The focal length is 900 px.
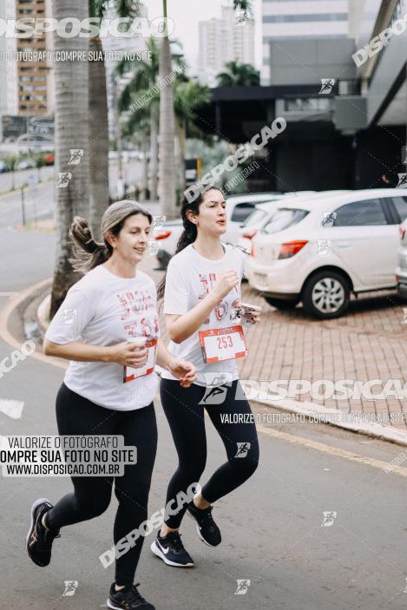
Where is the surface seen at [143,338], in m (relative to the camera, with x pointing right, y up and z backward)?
(-0.26, -0.15, -3.95)

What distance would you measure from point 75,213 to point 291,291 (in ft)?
10.4

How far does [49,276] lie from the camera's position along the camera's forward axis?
20.3m

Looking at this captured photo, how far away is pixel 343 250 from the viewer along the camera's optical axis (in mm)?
12392

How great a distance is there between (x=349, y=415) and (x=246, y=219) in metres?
8.74

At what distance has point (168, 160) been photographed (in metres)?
26.3

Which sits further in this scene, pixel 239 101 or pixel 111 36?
pixel 239 101

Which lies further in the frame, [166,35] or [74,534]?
[166,35]

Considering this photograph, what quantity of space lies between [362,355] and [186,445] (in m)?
5.89

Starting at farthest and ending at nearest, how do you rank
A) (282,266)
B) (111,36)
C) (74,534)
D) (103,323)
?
(111,36), (282,266), (74,534), (103,323)

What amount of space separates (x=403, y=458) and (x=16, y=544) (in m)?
2.90

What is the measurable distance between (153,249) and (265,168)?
3773 centimetres

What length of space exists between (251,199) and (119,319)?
13.3m

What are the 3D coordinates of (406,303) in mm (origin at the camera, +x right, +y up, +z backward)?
(2999, 26, -13266)

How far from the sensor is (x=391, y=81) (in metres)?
20.8

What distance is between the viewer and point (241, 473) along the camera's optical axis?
4.51 meters

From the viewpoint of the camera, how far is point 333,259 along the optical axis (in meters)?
12.3

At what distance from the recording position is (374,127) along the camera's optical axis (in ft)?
122

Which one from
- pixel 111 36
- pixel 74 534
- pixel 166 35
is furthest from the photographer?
pixel 166 35

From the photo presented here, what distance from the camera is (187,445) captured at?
4482mm

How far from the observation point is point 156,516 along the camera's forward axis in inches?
208

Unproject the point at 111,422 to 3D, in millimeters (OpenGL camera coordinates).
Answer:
(-406, -517, -3974)

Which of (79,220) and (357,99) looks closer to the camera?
(79,220)
